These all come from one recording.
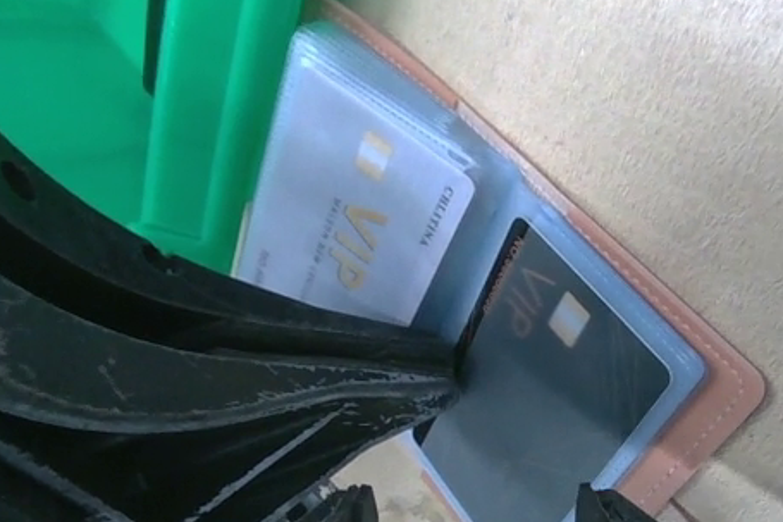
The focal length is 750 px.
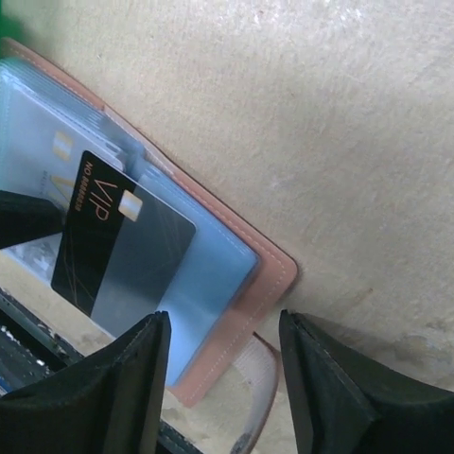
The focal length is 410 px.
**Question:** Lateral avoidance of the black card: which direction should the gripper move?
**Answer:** Right.

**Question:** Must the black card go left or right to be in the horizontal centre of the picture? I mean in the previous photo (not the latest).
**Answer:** Left.

